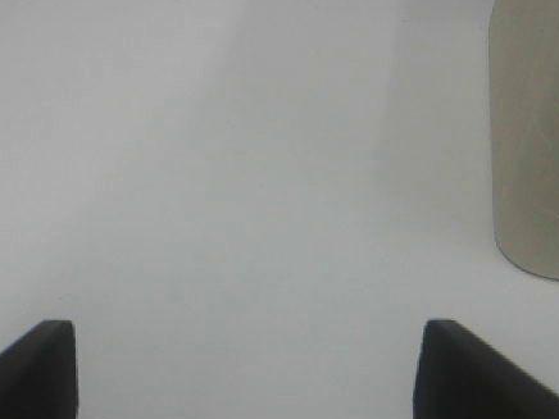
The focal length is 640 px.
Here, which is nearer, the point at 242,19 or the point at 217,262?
the point at 217,262

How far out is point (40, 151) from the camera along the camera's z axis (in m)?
0.47

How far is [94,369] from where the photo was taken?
0.37m

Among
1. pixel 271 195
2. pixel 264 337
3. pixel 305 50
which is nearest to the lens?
pixel 264 337

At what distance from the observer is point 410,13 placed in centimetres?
63.1

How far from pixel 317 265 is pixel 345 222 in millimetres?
44

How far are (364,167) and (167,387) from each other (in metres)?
0.23

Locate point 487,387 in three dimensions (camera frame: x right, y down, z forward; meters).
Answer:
(0.030, 0.025, 0.094)

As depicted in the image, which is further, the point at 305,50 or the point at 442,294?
the point at 305,50

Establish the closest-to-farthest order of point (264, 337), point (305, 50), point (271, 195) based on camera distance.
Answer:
point (264, 337), point (271, 195), point (305, 50)

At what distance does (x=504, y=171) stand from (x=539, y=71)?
0.08 meters

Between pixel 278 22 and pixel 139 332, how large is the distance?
1.124 feet

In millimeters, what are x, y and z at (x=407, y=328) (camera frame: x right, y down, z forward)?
(80, 75, 409)

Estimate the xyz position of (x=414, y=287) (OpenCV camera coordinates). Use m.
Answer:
(0.089, 0.051, 0.429)

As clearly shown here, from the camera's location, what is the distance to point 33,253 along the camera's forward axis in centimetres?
41.9

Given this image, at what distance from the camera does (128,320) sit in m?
0.40

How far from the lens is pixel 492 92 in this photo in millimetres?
540

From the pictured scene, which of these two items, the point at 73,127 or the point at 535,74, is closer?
the point at 535,74

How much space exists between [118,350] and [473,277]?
236 millimetres

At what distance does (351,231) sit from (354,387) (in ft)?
0.38

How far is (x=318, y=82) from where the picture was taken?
55.4 centimetres

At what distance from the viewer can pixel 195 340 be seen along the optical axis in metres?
0.39

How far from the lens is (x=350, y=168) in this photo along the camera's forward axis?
1.618 feet
